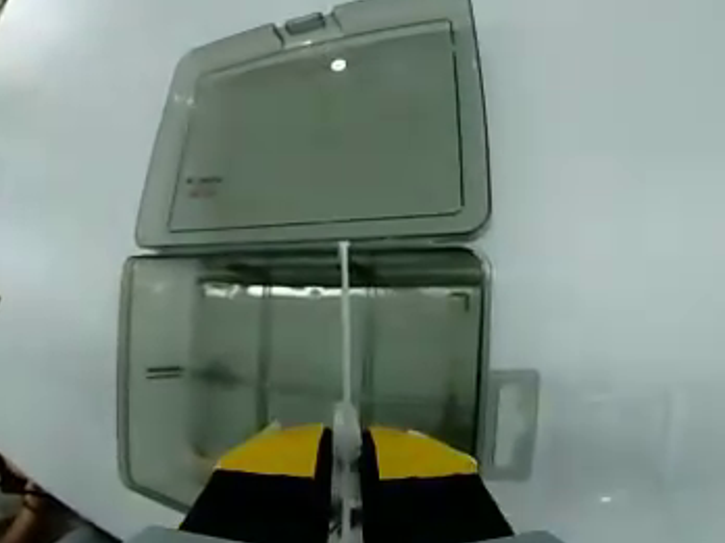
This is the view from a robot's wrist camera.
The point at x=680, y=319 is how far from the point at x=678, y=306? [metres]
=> Roughly 0.005m in a straight line.
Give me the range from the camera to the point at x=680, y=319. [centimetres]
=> About 14.2cm from the camera.
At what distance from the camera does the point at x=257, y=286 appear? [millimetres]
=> Estimated at 208mm.
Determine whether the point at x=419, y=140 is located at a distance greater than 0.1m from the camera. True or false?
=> True.
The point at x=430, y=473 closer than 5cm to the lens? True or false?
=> False.
